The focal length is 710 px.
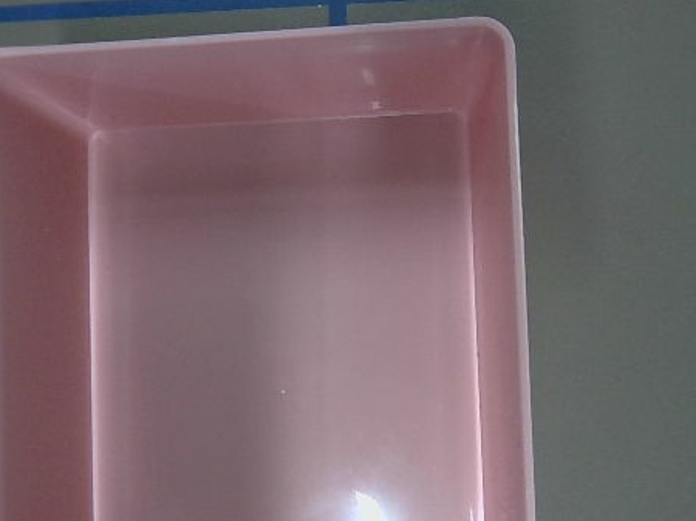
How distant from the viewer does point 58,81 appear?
358 millimetres

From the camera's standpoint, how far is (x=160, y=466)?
407mm

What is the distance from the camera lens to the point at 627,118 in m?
0.403

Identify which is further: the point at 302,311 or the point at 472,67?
the point at 302,311

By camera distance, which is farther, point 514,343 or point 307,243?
point 307,243

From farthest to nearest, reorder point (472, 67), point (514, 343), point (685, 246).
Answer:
point (685, 246) > point (472, 67) > point (514, 343)

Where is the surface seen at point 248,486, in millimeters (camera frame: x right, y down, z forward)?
(-57, 128, 402)

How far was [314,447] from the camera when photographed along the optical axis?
0.400m

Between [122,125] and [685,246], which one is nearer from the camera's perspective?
[685,246]

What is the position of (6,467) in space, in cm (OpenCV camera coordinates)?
(-16.2, 9.9, 33.7)

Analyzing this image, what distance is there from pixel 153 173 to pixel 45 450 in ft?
0.538

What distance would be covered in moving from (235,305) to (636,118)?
0.249m

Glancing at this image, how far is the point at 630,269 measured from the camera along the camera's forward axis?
396 millimetres

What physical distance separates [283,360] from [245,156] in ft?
0.394

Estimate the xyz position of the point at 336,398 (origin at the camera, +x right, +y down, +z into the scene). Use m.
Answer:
(-0.007, 0.078, 0.401)

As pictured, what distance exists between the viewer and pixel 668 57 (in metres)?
0.404

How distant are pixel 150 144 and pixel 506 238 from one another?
0.730 feet

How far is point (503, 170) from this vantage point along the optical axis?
0.318m

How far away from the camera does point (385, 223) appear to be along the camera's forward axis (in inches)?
16.02

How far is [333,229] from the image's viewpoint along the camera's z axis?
16.11 inches

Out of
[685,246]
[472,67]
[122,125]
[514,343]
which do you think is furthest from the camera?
[122,125]

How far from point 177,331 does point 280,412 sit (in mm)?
76

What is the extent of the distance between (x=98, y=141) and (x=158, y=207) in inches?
2.13
